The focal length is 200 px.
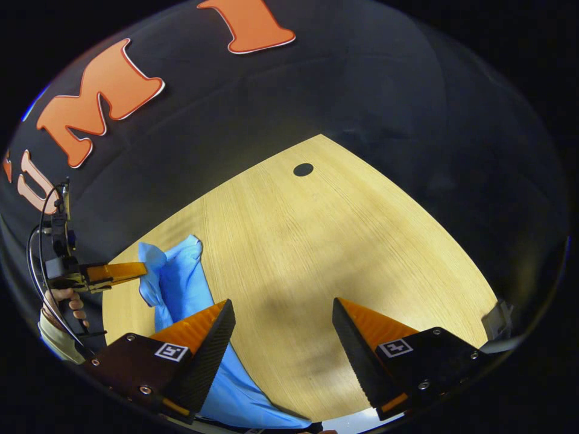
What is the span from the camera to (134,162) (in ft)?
1.229

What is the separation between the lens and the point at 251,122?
456 millimetres

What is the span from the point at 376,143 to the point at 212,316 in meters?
0.672

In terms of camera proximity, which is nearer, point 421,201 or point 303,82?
point 303,82

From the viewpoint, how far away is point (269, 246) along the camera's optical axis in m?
0.379

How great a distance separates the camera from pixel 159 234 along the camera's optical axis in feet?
1.821

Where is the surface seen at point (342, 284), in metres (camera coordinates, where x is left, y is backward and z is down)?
(-0.084, -0.279, 0.120)

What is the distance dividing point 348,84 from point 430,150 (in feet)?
1.183

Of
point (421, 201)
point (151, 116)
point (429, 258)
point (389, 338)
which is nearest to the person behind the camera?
point (389, 338)

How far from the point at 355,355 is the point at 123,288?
0.751m

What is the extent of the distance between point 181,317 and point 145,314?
0.157m

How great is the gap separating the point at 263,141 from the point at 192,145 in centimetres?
20.6

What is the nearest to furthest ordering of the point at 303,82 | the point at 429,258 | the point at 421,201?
the point at 429,258 → the point at 303,82 → the point at 421,201

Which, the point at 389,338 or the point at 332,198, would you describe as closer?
the point at 389,338

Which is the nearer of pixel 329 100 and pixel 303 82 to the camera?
pixel 303 82

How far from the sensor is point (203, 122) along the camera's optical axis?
0.395 m

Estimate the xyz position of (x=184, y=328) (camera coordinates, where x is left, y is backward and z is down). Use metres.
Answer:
(0.064, -0.088, 0.079)

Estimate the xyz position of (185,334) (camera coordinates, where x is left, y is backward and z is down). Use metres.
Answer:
(0.061, -0.082, 0.079)

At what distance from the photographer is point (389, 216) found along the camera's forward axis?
12.78 inches

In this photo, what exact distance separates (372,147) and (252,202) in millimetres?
454

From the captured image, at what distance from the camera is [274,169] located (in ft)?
1.795

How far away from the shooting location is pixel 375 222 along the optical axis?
1.075ft

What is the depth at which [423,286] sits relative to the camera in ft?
0.735
